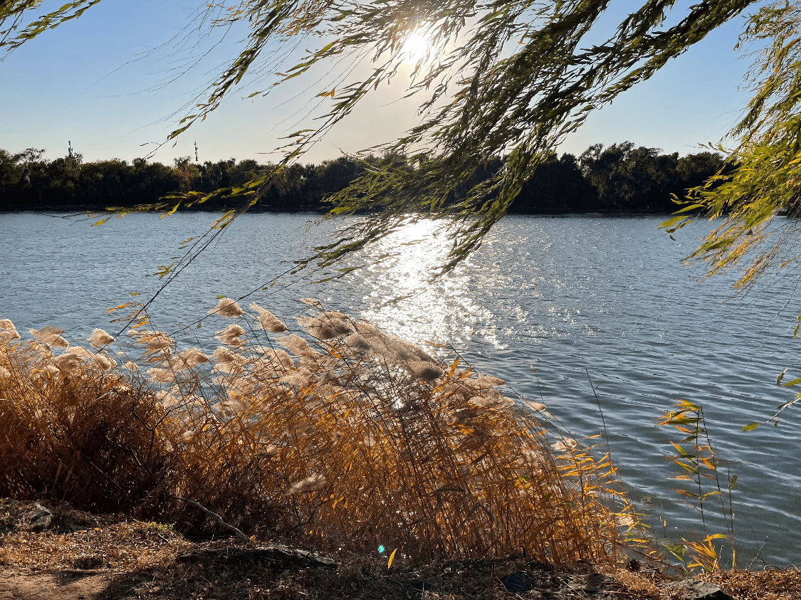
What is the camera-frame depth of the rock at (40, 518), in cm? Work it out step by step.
Edges: (37, 502), (37, 531)
Actual size across the line of sight ≈ 19.3 cm
Size in the image = 531 - 502 = 29 px
Focal length ≈ 600 px
Depth = focal length * actual size / size in the image = 600 * 19.3 / 29 = 399.3 cm
